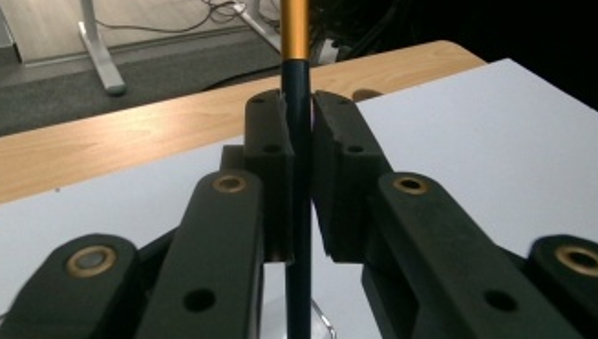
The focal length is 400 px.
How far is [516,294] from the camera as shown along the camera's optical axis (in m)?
0.056

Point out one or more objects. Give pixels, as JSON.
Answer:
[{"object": "shaft", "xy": [297, 218]}, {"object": "gold ferrule", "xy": [295, 6]}]

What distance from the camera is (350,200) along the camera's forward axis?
87 millimetres

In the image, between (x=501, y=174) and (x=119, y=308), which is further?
(x=501, y=174)

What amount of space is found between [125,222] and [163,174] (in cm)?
5.3

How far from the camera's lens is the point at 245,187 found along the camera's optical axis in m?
0.077

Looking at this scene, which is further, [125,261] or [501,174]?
[501,174]

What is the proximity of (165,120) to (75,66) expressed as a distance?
1298 mm

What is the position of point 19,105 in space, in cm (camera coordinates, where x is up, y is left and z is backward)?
(20.9, 91.4, -123.1)

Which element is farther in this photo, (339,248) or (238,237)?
(339,248)

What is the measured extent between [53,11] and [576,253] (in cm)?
209.3

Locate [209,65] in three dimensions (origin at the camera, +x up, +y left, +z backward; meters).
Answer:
(0.430, 0.371, -1.613)

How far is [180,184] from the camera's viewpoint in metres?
0.313

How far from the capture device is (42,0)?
172.5 cm

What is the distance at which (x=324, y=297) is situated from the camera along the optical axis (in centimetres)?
26.8

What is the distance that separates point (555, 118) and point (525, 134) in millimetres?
69

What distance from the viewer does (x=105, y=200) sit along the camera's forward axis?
0.287 metres

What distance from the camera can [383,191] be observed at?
3.06 inches
